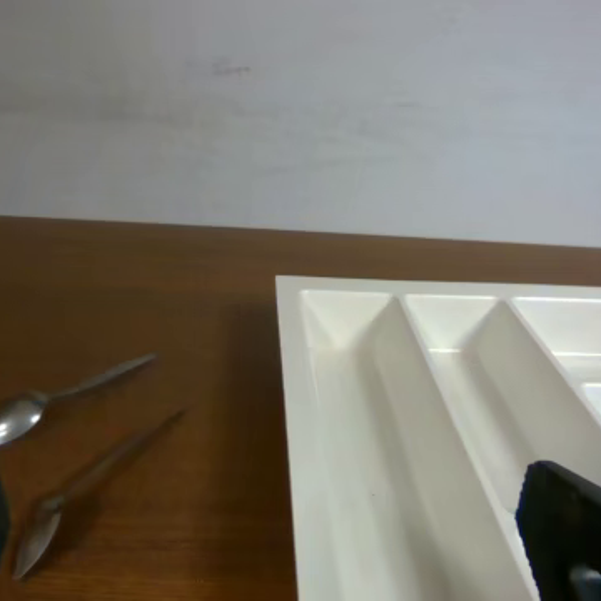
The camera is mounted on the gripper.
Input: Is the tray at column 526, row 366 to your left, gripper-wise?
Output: no
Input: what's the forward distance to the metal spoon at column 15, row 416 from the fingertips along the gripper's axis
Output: 0.191 m
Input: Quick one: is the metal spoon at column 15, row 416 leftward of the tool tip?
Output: yes
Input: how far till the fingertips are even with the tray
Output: 0.240 m
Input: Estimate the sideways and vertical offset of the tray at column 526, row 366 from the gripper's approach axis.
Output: 0.176 m right, 0.129 m down
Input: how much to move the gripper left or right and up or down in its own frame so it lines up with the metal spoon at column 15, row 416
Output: 0.152 m left, 0.134 m down
